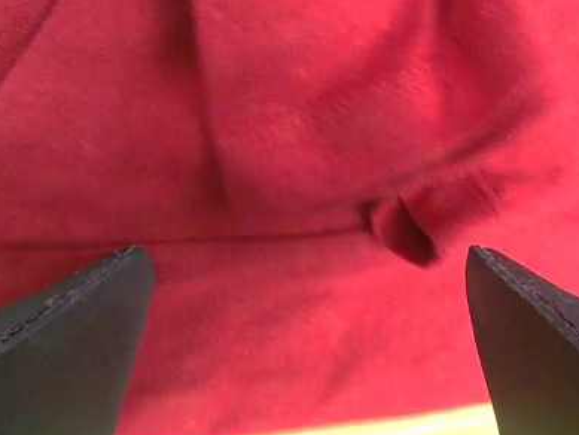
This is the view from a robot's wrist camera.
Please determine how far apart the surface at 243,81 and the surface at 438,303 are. 0.108 m.
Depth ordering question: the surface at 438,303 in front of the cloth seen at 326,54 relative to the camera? Nope.
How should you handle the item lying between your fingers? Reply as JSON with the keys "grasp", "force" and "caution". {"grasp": "pinch a raised fold or loose edge", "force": "gentle but firm enough not to slip", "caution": "lift slowly so the layers don't bunch up or drag"}
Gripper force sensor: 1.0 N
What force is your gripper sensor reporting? My gripper force sensor is reporting 1.0 N.
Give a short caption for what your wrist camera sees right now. Folded red fabric between gripper fingers
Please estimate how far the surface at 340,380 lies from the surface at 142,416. 0.066 m.
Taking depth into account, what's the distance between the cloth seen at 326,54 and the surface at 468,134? 0.052 m.
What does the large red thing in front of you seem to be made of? Soft woven or knitted fabric
